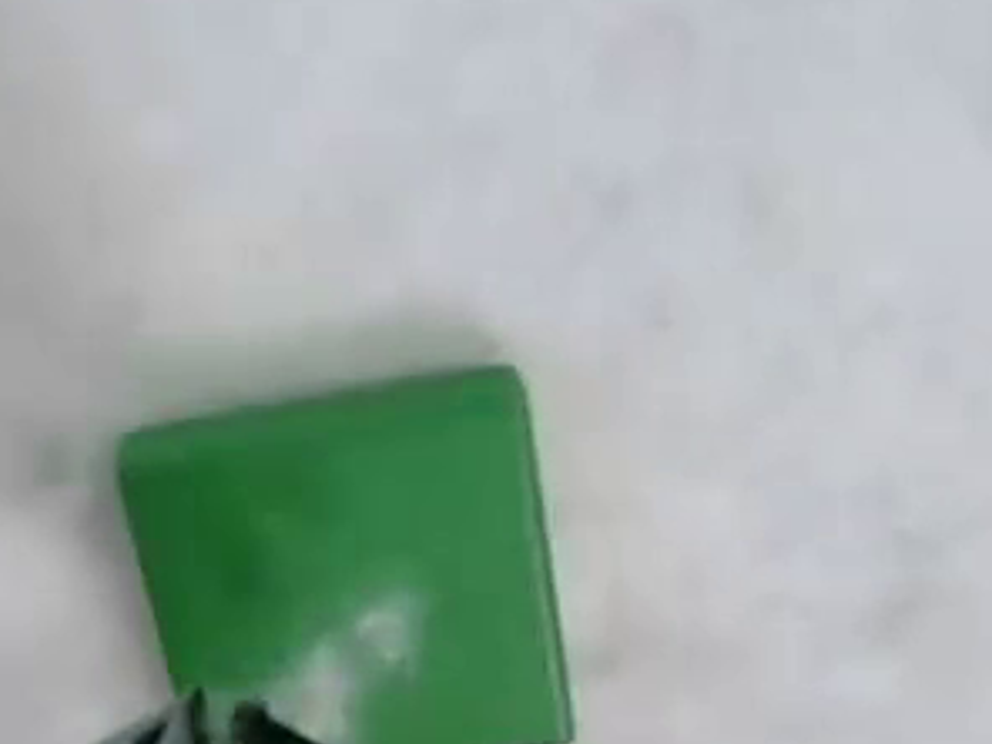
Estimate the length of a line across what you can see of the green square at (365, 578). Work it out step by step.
True size ≈ 3.6 cm
Edges: (156, 610), (547, 551)
Size in pixels = √((547 − 156)² + (610 − 551)²) = 395 px
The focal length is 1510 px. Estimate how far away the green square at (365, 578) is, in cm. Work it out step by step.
Depth = focal length × true size / size in pixels = 1510 × 3.6 / 395 = 13.8 cm
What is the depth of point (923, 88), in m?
0.12
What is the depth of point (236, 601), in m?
0.14
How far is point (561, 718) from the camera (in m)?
0.14
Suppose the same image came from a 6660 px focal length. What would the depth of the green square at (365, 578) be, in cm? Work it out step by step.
Depth = focal length × true size / size in pixels = 6660 × 3.6 / 395 = 60.7 cm
